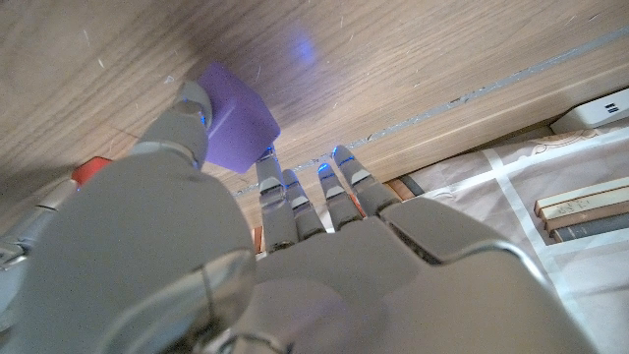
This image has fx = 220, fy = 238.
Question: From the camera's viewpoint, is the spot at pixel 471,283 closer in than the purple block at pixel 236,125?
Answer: yes

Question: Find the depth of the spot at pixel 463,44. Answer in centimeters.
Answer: The spot at pixel 463,44 sits about 19.5 cm away.

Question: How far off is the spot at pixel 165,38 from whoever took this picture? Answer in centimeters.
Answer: 13.2 cm.

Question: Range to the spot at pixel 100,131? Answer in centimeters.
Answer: 18.3 cm or so.

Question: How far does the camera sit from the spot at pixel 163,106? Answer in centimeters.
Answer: Close to 17.7 cm.

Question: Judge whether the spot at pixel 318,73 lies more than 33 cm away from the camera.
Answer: no

